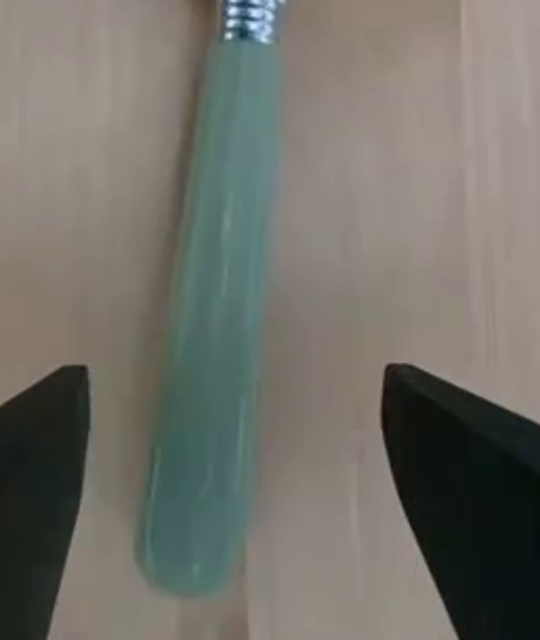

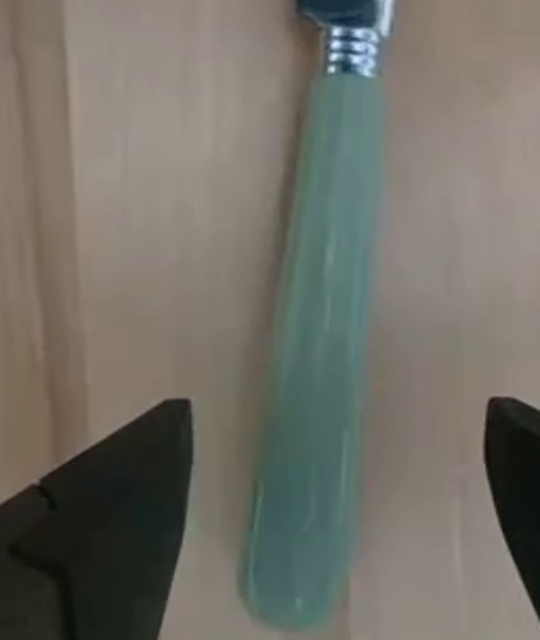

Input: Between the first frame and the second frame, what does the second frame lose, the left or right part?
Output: right
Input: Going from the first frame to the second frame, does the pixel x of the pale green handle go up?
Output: yes
